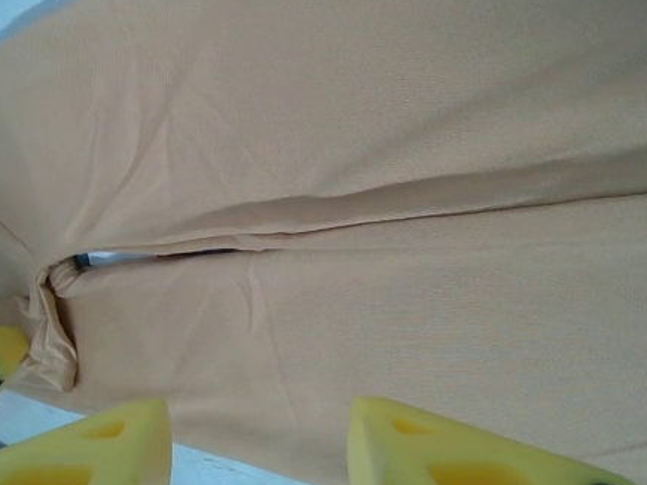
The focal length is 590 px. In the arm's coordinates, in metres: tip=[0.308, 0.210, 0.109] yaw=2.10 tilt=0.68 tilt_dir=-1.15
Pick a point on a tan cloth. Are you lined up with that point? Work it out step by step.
Tan cloth: pixel (424, 79)
Where the gripper would land if lowered straight down: (475, 225)
Gap right in the image: about -0.018 m
Gap up in the image: about 0.038 m
Image right, in the arm's axes = (cos(yaw), sin(yaw)) = (cos(2.10), sin(2.10)) = (-0.505, 0.863)
Image up, in the arm's axes = (-sin(yaw), cos(yaw)) = (-0.863, -0.505)
Move = gap right * image right + gap up * image up = -0.018 * (-0.505, 0.863) + 0.038 * (-0.863, -0.505) = (-0.024, -0.035) m
New position = tip + move = (0.308, 0.210) + (-0.024, -0.035) = (0.284, 0.175) m
Length of the move = sqrt((-0.024)^2 + (-0.035)^2) = 0.042 m
Lined up (within 0.02 m)? 0.042 >= 0.02, so no
